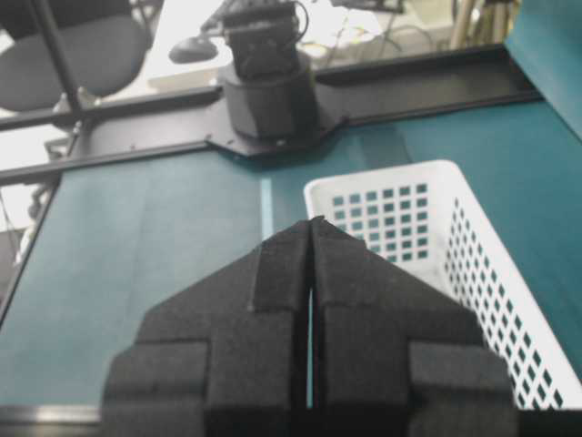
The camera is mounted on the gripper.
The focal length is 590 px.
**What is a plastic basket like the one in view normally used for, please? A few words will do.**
Holding and carrying items

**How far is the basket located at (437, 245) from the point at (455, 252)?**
34 millimeters

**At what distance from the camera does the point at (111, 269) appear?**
636 millimeters

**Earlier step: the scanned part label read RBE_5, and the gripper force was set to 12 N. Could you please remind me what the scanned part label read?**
The scanned part label read RBE_5.

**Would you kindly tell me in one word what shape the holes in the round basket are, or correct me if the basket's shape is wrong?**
Rectangular

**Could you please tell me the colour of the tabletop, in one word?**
Teal

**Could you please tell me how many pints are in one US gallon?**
There are eight US pints in one US gallon.

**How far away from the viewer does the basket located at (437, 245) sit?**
575 millimeters

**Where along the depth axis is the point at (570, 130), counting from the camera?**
742 millimeters

